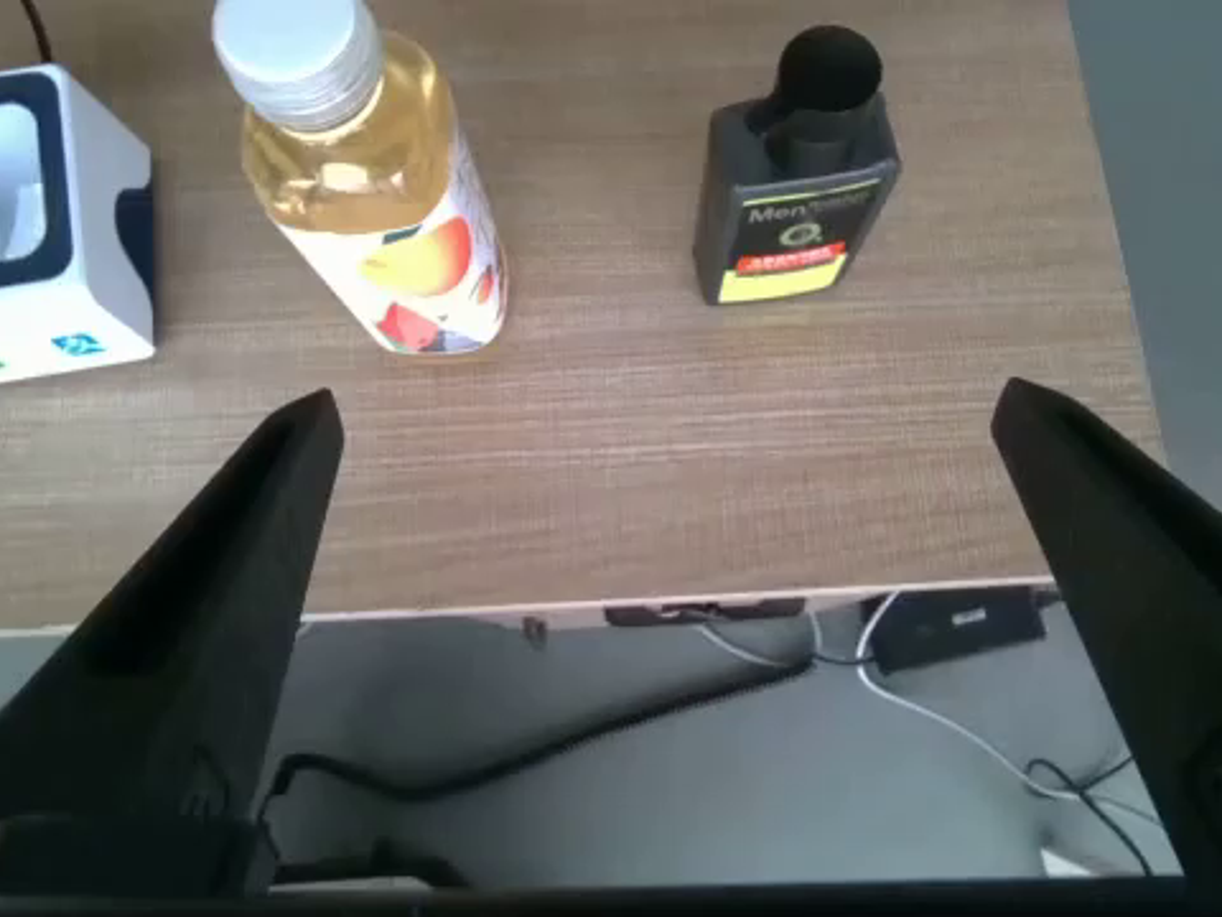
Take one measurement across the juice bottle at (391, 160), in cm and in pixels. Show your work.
Real size ≈ 6.2 cm
Edge pixels: (262, 204), (463, 137)
Size in pixels = √((463 - 262)² + (204 - 137)²) = 212 px
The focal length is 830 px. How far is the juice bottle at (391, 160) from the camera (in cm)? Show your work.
Distance from the camera = focal length × real size / size in pixels = 830 × 6.2 / 212 = 24.3 cm
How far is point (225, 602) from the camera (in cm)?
8.2
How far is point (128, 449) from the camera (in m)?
0.372
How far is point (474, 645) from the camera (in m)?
1.042
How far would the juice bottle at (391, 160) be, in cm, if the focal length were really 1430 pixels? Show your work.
Distance from the camera = focal length × real size / size in pixels = 1430 × 6.2 / 212 = 41.8 cm
